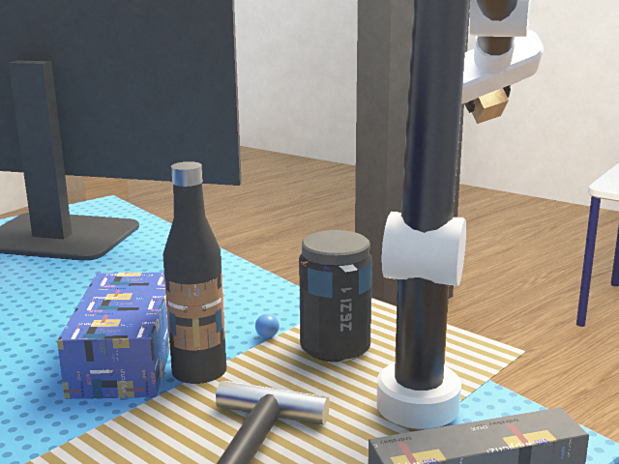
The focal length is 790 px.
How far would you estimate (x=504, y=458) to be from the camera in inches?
26.36

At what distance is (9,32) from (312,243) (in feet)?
2.026

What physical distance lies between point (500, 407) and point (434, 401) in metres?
0.091

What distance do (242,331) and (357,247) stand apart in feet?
0.654

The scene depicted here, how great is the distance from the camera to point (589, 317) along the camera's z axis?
2584 mm

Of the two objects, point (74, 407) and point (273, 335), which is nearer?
point (74, 407)

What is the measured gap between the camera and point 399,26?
223.7cm

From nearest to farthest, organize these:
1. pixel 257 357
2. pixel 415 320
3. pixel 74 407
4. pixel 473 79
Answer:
pixel 415 320 < pixel 74 407 < pixel 257 357 < pixel 473 79

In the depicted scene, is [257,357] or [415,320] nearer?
[415,320]

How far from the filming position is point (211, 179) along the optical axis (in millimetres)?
1169

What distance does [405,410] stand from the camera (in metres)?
0.750

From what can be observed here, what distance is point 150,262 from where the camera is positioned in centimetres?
116.6

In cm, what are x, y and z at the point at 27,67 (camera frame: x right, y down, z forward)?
(-40.8, -23.9, 114.7)

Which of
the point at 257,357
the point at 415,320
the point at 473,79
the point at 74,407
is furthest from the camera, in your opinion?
the point at 473,79

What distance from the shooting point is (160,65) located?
112.8 cm

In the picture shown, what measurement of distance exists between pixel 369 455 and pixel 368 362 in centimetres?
20.2

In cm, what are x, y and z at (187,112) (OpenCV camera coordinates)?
(-17.6, -17.2, 114.2)

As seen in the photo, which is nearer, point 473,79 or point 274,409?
point 274,409

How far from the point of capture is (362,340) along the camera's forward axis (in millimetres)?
879

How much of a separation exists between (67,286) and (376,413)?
1.675 ft

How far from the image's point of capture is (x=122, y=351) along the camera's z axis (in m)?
0.799

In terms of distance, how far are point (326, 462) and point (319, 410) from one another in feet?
0.188

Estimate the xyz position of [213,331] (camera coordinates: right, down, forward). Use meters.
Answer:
(-0.101, 0.104, 0.828)
